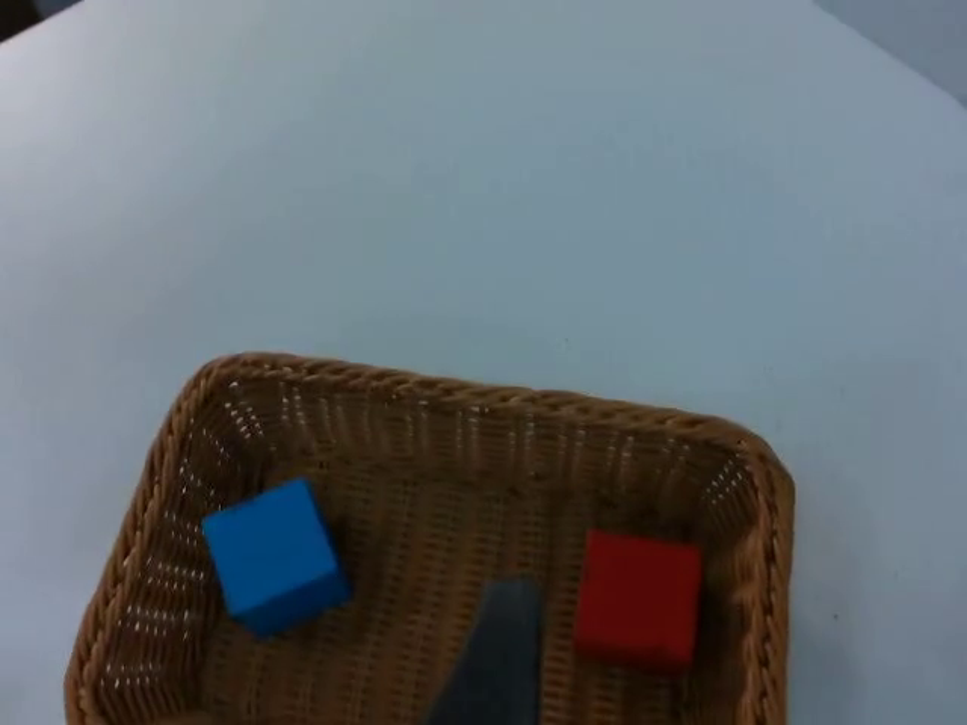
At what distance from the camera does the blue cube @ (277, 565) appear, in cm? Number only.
41.1

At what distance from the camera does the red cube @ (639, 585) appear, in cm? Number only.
39.7

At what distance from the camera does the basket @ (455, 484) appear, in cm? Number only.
48.2

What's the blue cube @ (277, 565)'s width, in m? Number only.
0.049

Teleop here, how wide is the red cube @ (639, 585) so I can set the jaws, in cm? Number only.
4.9

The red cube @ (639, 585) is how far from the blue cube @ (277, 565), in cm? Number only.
16.0

